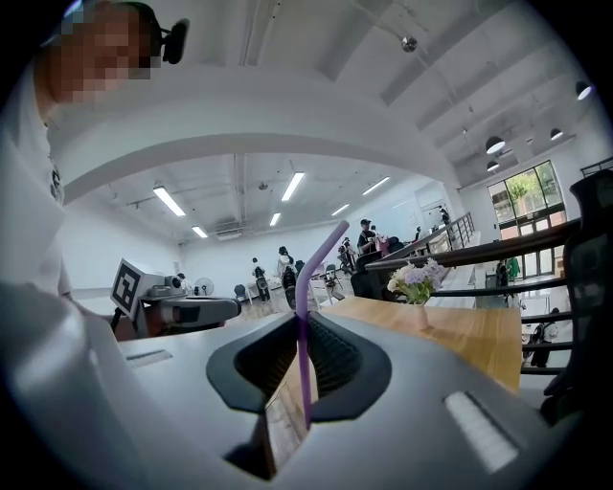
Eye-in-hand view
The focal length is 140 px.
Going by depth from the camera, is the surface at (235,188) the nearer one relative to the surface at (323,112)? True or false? false
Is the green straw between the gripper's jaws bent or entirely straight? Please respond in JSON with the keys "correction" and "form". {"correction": "The straw is purple, not green.", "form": "bent"}
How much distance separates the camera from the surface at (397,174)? approx. 4.44 m
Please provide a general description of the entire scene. The photo shows a bright indoor space with white walls, ceiling lights and tall windows, seen through a wide-angle lens. A gripper with dark jaws holds a slender object in the foreground, near a wooden surface with a vase of flowers. One person stands close by on the left, and other people are visible in the background.
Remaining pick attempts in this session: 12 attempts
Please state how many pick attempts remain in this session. 12 attempts
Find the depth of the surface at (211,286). approx. 5.16 m
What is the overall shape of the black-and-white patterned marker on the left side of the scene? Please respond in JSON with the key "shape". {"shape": "square"}
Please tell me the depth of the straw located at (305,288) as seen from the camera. approx. 0.10 m
